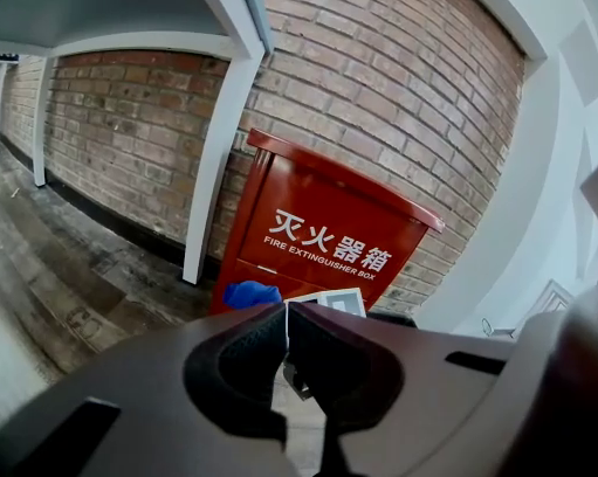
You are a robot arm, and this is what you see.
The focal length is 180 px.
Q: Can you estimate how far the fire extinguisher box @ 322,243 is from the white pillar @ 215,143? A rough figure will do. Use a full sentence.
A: The segment joining the white pillar @ 215,143 and the fire extinguisher box @ 322,243 has a length of 330 millimeters.
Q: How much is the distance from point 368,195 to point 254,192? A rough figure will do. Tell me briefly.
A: The distance from point 368,195 to point 254,192 is 174 millimeters.
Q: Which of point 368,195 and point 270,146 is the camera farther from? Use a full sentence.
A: Between point 368,195 and point 270,146, the more distant from the lens is point 368,195.
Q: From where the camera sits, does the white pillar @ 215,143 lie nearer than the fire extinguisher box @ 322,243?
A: nope
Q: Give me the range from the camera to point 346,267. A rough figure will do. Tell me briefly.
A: Point 346,267 is at a depth of 319 millimeters.
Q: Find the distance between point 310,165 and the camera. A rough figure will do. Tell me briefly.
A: The depth of point 310,165 is 229 millimeters.
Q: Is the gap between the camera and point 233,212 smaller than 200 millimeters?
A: nope
